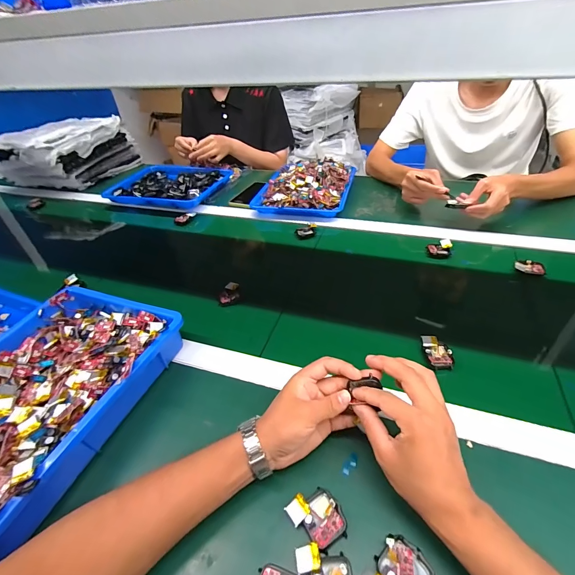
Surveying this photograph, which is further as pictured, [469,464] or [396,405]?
[469,464]

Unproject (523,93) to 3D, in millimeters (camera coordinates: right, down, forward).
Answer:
(589, -485, 723)

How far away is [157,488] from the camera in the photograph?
31.9cm

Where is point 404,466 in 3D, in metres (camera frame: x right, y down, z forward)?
(0.106, 0.158, 0.286)

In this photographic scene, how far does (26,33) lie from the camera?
13.03 inches

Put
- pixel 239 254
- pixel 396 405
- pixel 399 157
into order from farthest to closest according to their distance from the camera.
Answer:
1. pixel 399 157
2. pixel 239 254
3. pixel 396 405

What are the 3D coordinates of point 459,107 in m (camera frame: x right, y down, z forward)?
(0.470, -0.489, 0.802)

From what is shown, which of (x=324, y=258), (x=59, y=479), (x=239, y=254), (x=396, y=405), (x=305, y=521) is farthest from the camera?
(x=239, y=254)

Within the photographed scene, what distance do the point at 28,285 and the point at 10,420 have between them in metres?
1.014

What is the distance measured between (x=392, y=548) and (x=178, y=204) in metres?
0.834

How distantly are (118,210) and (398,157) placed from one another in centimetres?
170.4

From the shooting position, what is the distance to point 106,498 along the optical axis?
0.316 metres

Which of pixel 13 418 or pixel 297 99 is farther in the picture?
pixel 297 99

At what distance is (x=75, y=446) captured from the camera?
0.371 meters

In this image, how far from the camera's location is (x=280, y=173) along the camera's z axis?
0.936 meters

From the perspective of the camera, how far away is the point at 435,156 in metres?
0.915

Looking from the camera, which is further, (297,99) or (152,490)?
(297,99)

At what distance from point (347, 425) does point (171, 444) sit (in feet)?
0.751

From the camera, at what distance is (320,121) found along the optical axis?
4.819ft

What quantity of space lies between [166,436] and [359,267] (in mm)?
1062

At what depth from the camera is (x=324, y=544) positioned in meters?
0.311

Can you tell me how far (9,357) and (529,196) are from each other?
1.002 m

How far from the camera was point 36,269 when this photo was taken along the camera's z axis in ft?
3.965
